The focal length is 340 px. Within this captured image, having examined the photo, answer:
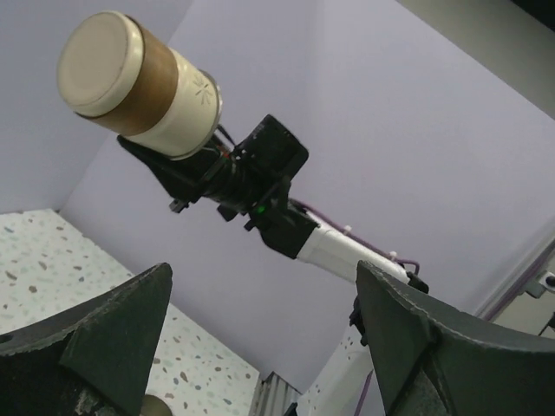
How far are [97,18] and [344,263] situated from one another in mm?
374

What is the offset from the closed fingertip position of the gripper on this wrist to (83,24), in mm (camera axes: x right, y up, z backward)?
(-112, 137, -53)

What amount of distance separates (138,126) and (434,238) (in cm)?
76.3

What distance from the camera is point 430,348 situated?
0.077 m

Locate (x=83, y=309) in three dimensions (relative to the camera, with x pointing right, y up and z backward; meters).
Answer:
(-0.056, -0.028, -0.094)

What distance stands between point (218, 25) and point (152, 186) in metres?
0.443

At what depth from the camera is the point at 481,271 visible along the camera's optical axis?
0.811 metres

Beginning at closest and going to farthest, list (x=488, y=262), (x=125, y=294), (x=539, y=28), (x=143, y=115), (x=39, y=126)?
(x=125, y=294) < (x=143, y=115) < (x=39, y=126) < (x=488, y=262) < (x=539, y=28)

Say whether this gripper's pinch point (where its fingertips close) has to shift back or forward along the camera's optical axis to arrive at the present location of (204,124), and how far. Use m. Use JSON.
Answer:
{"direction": "forward", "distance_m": 0.099}

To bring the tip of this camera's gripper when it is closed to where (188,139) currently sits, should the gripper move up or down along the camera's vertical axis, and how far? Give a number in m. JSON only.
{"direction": "up", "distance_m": 0.077}

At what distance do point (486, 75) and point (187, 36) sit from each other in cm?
71.7

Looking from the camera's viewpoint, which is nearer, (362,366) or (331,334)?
(362,366)

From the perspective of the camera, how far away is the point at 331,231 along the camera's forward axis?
1.449ft

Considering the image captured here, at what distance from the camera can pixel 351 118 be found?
0.807 metres

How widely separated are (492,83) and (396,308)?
0.858m

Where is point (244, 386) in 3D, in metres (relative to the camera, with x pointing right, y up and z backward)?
(-0.092, -0.417, -0.794)

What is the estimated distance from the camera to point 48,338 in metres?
0.074

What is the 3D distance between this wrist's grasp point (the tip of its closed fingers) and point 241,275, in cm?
77.0

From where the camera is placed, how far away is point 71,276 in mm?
726

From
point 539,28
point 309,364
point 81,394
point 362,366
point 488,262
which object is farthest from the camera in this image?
point 539,28

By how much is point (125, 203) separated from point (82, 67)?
78.8 centimetres

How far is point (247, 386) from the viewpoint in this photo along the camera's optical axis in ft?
2.628

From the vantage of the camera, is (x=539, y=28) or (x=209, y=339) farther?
(x=539, y=28)

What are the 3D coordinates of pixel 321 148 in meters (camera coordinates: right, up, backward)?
(0.093, 0.151, -0.824)

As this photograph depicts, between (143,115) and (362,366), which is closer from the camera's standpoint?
(143,115)

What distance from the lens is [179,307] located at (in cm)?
92.2

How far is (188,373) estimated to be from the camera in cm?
71.3
